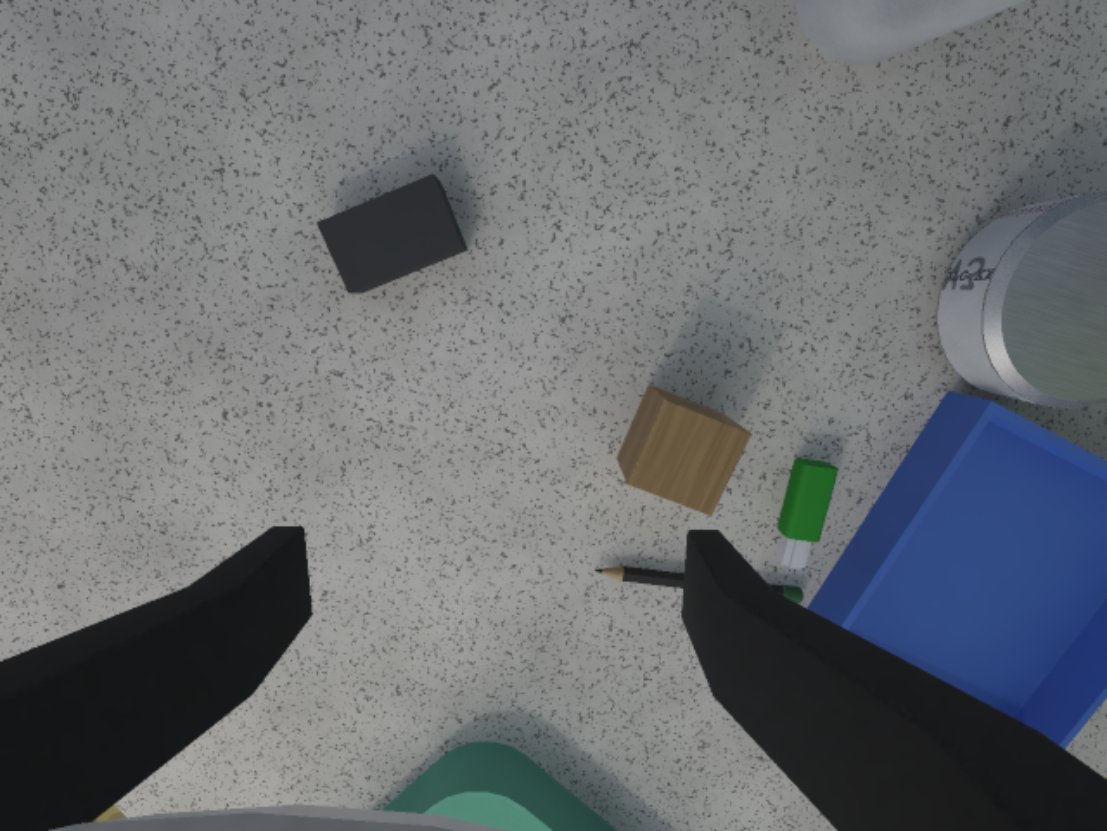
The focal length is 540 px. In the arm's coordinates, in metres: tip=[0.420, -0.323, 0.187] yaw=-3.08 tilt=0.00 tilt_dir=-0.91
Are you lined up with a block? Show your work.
Block: pixel (680, 450)
Going straight down, the gripper lands at: (529, 409)
Error right in the picture: about 0.064 m
Error up in the picture: about -0.009 m
Picture right, in the arm's axes = (cos(yaw), sin(yaw)) = (cos(-3.08), sin(-3.08)) = (-0.998, -0.062)
Picture up, in the arm's axes = (-sin(yaw), cos(yaw)) = (0.062, -0.998)
Move = error right * picture right + error up * picture up = 0.064 * (-0.998, -0.062) + (-0.009) * (0.062, -0.998) = (-0.064, 0.005) m
Goal = tip + move = (0.420, -0.323) + (-0.064, 0.005) = (0.356, -0.318) m
Length of the move = sqrt((-0.064)^2 + 0.005^2) = 0.064 m
Lined up (within 0.02 m)? 0.064 >= 0.02, so no
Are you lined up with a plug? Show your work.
Plug: pixel (805, 509)
Going straight down, the gripper lands at: (529, 409)
Error right in the picture: about 0.130 m
Error up in the picture: about -0.044 m
Picture right, in the arm's axes = (cos(yaw), sin(yaw)) = (cos(-3.08), sin(-3.08)) = (-0.998, -0.062)
Picture up, in the arm's axes = (-sin(yaw), cos(yaw)) = (0.062, -0.998)
Move = error right * picture right + error up * picture up = 0.130 * (-0.998, -0.062) + (-0.044) * (0.062, -0.998) = (-0.132, 0.036) m
Goal = tip + move = (0.420, -0.323) + (-0.132, 0.036) = (0.288, -0.287) m
Length of the move = sqrt((-0.132)^2 + 0.036^2) = 0.137 m
Lined up (within 0.02 m)? 0.137 >= 0.02, so no
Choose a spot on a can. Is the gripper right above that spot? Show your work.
Can: pixel (1031, 305)
Going straight down, the gripper lands at: (529, 409)
Error right in the picture: about 0.198 m
Error up in the picture: about 0.050 m
Picture right, in the arm's axes = (cos(yaw), sin(yaw)) = (cos(-3.08), sin(-3.08)) = (-0.998, -0.062)
Picture up, in the arm's axes = (-sin(yaw), cos(yaw)) = (0.062, -0.998)
Move = error right * picture right + error up * picture up = 0.198 * (-0.998, -0.062) + 0.050 * (0.062, -0.998) = (-0.195, -0.062) m
Goal = tip + move = (0.420, -0.323) + (-0.195, -0.062) = (0.225, -0.385) m
Length of the move = sqrt((-0.195)^2 + (-0.062)^2) = 0.205 m
Lined up (within 0.02 m)? 0.205 >= 0.02, so no
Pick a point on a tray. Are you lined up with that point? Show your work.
Tray: pixel (988, 566)
Going straight down, the gripper lands at: (529, 409)
Error right in the picture: about 0.230 m
Error up in the picture: about -0.078 m
Picture right, in the arm's axes = (cos(yaw), sin(yaw)) = (cos(-3.08), sin(-3.08)) = (-0.998, -0.062)
Picture up, in the arm's axes = (-sin(yaw), cos(yaw)) = (0.062, -0.998)
Move = error right * picture right + error up * picture up = 0.230 * (-0.998, -0.062) + (-0.078) * (0.062, -0.998) = (-0.234, 0.064) m
Goal = tip + move = (0.420, -0.323) + (-0.234, 0.064) = (0.186, -0.259) m
Length of the move = sqrt((-0.234)^2 + 0.064^2) = 0.243 m
Lined up (within 0.02 m)? 0.243 >= 0.02, so no
